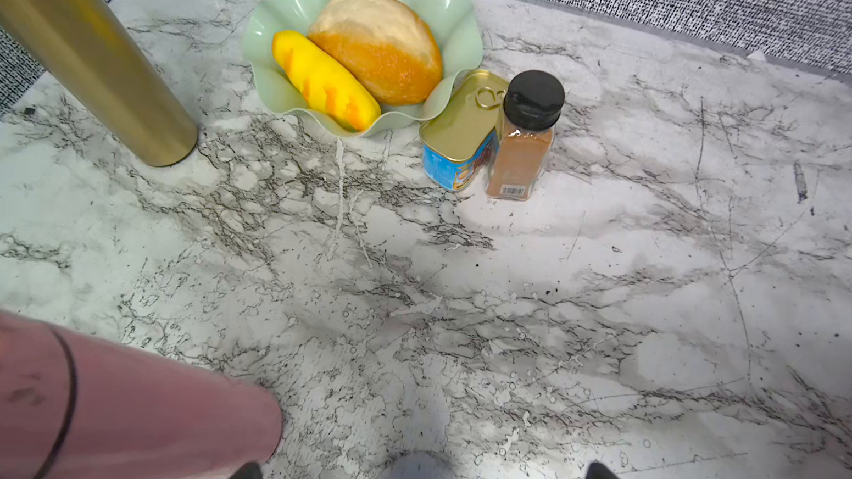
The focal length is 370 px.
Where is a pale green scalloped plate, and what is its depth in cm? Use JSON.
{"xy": [276, 10], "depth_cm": 37.0}
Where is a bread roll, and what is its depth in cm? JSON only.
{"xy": [377, 43], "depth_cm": 33.6}
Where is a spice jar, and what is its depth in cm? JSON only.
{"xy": [523, 145], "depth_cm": 27.9}
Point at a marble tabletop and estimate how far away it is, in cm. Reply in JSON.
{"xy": [619, 307], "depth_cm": 30.8}
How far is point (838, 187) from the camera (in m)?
0.337
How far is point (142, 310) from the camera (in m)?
0.317
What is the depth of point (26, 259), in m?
0.333
